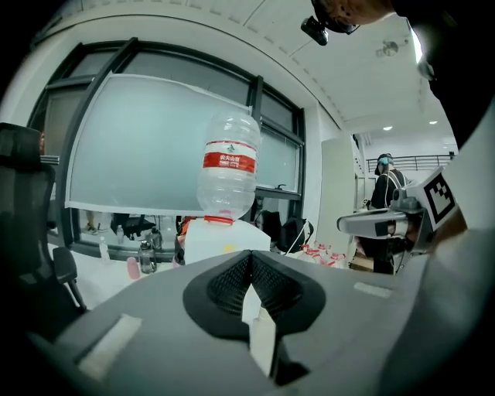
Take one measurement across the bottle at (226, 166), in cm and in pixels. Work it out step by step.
Real size ≈ 19.1 cm
Edges: (203, 164), (256, 169)
Size in the image = √((256 − 203)² + (169 − 164)²) = 53 px
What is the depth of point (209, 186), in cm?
39.6
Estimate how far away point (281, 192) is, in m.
1.35
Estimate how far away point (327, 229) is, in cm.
120.2
